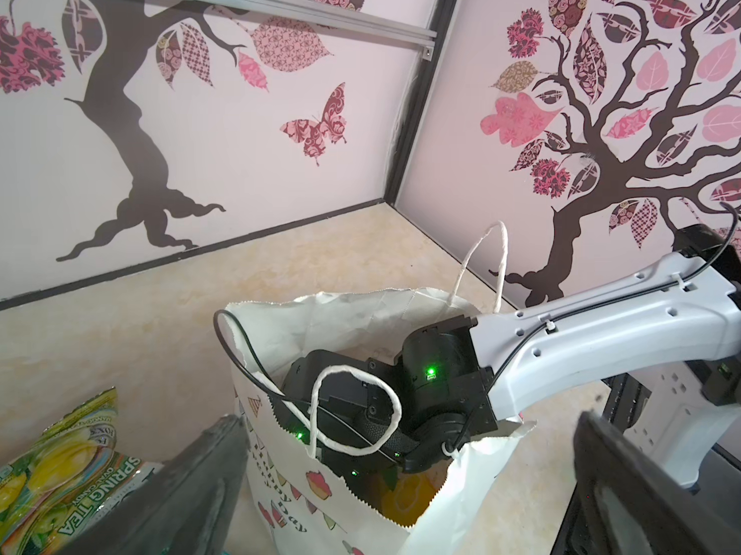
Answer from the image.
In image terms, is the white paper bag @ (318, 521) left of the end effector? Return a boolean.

true

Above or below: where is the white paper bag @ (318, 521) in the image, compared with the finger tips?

below

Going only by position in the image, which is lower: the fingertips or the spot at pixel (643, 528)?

the spot at pixel (643, 528)

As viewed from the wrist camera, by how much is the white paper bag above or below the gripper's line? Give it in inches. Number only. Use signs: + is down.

8.0

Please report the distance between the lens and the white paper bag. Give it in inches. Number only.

10.0

